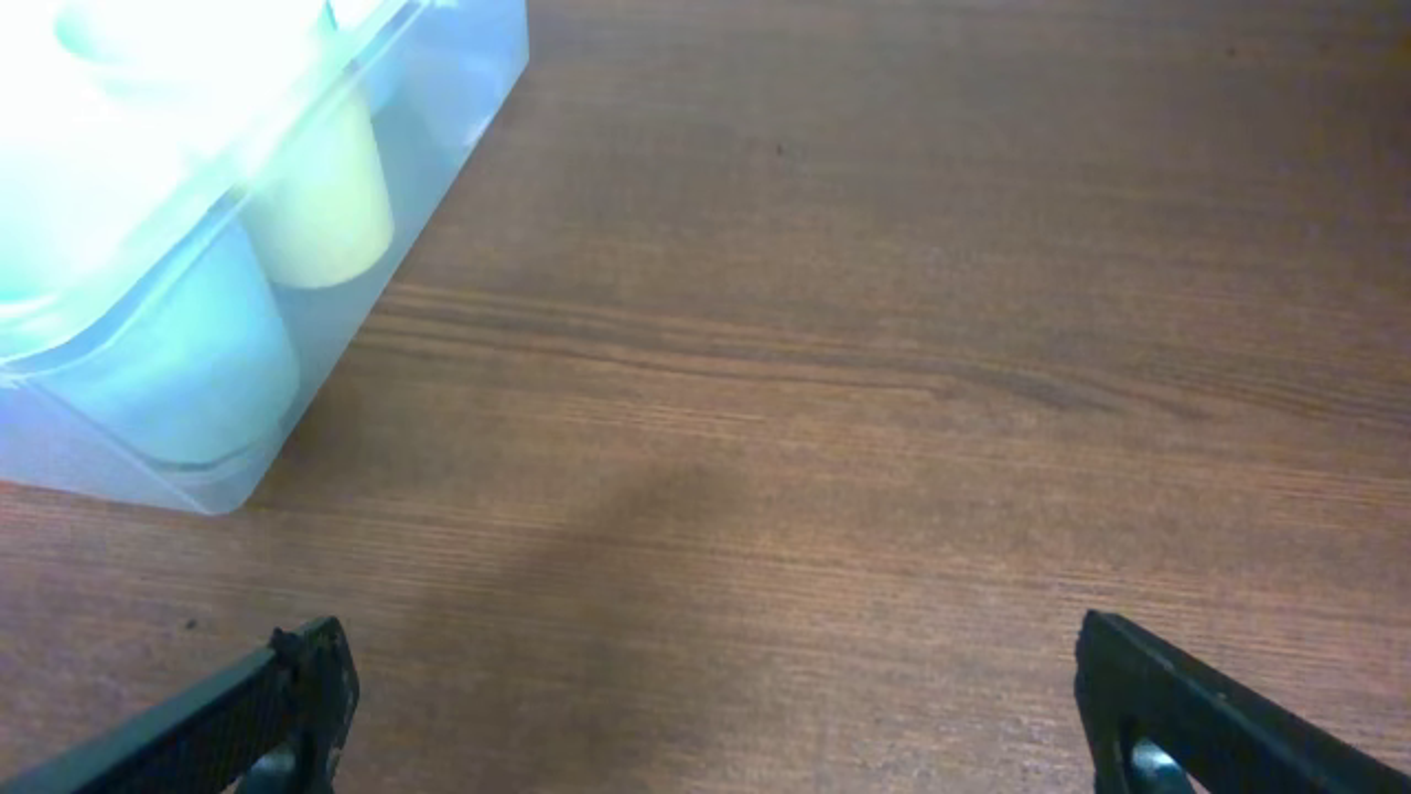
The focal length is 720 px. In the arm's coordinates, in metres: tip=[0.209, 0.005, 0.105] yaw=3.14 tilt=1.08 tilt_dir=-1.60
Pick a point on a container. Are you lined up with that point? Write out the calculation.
Container: pixel (212, 221)
Spot straight below the gripper: below the picture
Offset right in the picture ~ -0.125 m
Offset up in the picture ~ 0.117 m
Picture right, in the arm's axes = (cos(yaw), sin(yaw)) = (cos(3.14), sin(3.14)) = (-1.000, 0.002)
Picture up, in the arm's axes = (-sin(yaw), cos(yaw)) = (-0.002, -1.000)
Move = offset right * picture right + offset up * picture up = -0.125 * (-1.000, 0.002) + 0.117 * (-0.002, -1.000) = (0.125, -0.117) m
Target = tip + move = (0.209, 0.005) + (0.125, -0.117) = (0.334, -0.112) m
Distance to move = sqrt(0.125**2 + (-0.117)**2) = 0.171 m
Lined up (within 0.02 m)? 0.171 >= 0.02, so no
